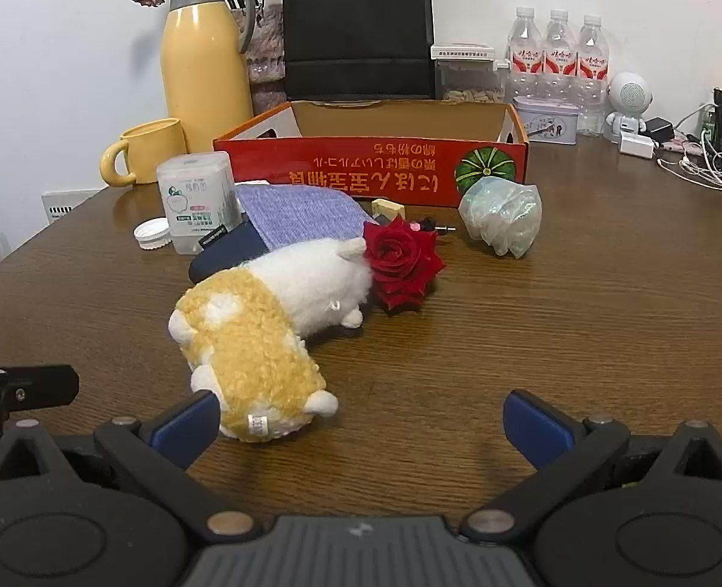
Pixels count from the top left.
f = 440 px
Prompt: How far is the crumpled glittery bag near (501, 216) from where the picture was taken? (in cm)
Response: Maybe 31.1cm.

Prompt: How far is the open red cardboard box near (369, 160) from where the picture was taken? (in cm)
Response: Maybe 41.6cm.

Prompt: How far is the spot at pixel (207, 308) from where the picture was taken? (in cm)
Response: Maybe 21.4cm.

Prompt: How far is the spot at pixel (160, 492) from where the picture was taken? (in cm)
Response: Maybe 6.2cm.

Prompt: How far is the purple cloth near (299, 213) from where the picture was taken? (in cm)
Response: Maybe 34.7cm.

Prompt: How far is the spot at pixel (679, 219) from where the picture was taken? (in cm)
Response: Maybe 39.4cm.

